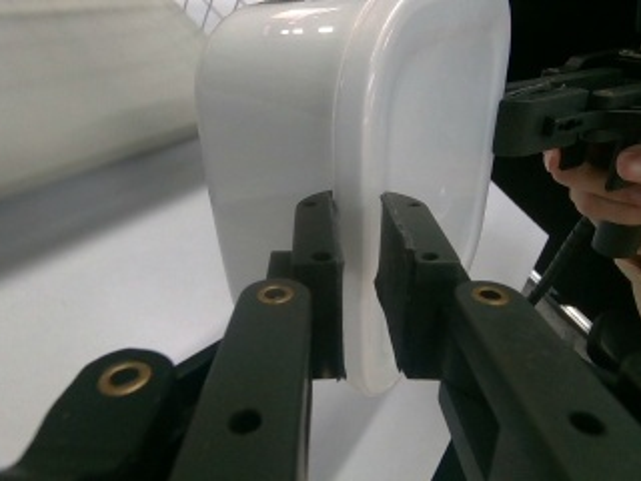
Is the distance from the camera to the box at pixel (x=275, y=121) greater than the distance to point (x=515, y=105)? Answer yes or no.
No
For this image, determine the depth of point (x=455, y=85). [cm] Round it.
17
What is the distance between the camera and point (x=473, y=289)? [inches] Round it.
3
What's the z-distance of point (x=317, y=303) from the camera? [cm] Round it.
8
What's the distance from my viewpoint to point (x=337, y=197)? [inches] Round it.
5
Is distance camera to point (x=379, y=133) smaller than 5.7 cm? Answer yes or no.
No
